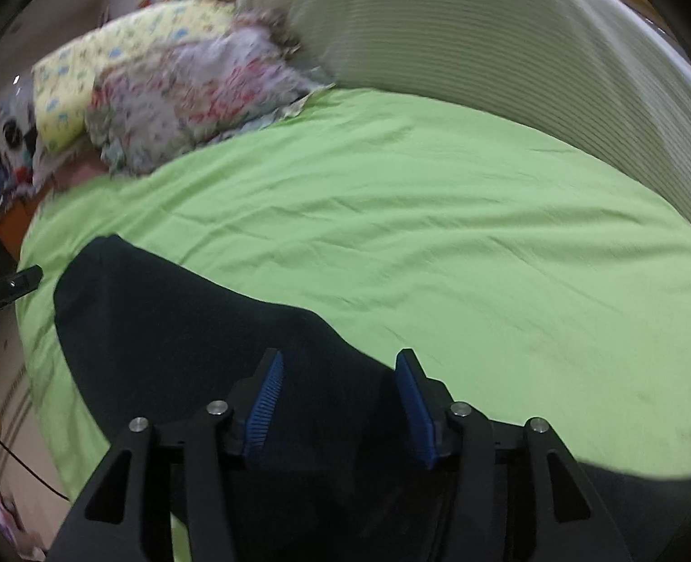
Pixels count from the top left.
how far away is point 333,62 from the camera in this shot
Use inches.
15.7 inches
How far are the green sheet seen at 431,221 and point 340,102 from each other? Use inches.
11.9 inches
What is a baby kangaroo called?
A joey
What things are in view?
A bed with a light green sheet, a dark cloth, patterned pillows or fabric, a pale curtain-like sheet and black gripper fingers.
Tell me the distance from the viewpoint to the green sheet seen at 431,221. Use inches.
9.1 inches
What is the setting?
A bed in an indoor room
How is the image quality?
Slightly soft and grainy
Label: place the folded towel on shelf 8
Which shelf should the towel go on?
Shelf 8
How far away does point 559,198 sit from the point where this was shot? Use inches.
8.9 inches
